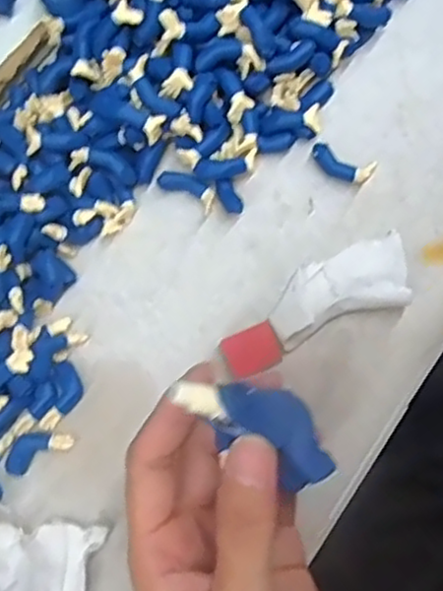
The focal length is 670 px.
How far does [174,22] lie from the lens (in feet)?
0.903

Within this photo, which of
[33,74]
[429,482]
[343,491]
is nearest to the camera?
[343,491]

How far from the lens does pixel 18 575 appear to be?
25.4 cm

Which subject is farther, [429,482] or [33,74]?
[429,482]

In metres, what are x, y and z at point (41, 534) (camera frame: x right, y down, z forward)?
(-0.070, 0.093, 0.269)

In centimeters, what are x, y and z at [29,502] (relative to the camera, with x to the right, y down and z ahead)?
(-7.8, 8.4, 27.8)

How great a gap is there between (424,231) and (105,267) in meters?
0.142

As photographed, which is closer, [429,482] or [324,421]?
[324,421]

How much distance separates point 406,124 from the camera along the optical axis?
0.309m

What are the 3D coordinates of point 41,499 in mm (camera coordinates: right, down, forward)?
(-73, 83, 279)

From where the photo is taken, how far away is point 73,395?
0.282 m

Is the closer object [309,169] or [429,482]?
[309,169]

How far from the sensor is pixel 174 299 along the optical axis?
0.295 m

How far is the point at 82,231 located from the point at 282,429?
13.0cm

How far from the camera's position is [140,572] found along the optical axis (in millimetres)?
226

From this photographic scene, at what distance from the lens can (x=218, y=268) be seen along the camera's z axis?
11.69 inches

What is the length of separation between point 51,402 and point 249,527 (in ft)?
0.361

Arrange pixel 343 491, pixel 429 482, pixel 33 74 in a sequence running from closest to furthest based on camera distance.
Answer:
pixel 343 491
pixel 33 74
pixel 429 482

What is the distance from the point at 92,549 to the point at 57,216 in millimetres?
135

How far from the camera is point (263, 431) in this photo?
0.217m

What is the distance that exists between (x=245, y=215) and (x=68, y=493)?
0.140 metres

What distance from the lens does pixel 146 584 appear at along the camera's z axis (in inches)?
8.78

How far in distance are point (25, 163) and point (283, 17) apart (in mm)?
132
